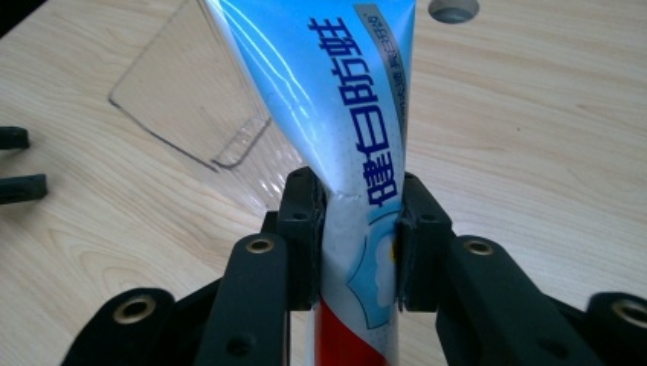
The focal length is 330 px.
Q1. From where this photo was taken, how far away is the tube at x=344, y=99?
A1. 3.0 in or so.

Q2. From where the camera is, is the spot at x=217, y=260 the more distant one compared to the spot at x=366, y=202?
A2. Yep

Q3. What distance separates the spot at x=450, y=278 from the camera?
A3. I'd estimate 2.8 in.

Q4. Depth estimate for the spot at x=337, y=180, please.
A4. The camera is 3.0 in from the spot at x=337, y=180.

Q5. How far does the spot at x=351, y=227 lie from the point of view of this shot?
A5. Close to 3.1 in.

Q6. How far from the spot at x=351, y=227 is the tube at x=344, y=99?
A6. roughly 1.2 in

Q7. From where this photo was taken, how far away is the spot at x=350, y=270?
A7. The depth is 3.1 in.

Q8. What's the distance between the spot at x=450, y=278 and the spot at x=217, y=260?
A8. Roughly 8.4 in in a straight line.

